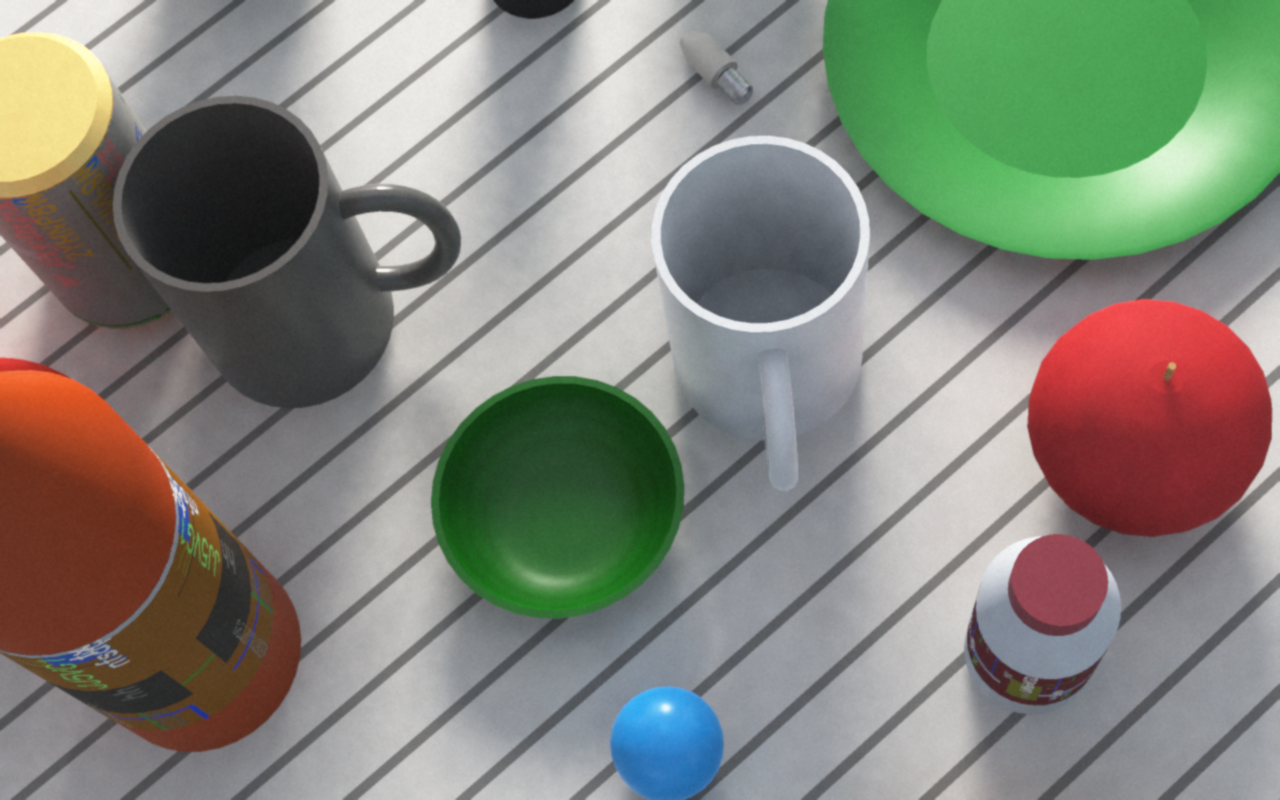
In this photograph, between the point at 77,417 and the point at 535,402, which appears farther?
the point at 535,402

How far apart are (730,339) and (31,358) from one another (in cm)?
30.2

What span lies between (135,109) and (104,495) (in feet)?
1.049

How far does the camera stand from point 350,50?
802mm

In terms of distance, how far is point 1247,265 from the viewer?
732 millimetres

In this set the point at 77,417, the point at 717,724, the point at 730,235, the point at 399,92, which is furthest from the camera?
the point at 399,92

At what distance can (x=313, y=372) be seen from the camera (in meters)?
0.718

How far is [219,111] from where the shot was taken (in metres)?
0.673

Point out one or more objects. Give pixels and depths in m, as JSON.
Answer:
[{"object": "can", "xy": [69, 178], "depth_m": 0.655}, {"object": "bowl", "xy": [557, 497], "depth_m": 0.718}]

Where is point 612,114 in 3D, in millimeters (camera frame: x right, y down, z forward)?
(-11, -117, 780)

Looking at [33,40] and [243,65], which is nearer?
[33,40]

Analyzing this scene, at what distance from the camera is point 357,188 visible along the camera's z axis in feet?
2.195

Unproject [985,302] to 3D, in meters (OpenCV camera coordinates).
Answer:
(0.134, -0.038, 0.736)

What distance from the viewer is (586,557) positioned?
70.8 cm

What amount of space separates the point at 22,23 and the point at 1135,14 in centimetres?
47.1

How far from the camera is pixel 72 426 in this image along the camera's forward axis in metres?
0.522

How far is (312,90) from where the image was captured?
31.37 inches

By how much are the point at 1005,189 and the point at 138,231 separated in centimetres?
32.8
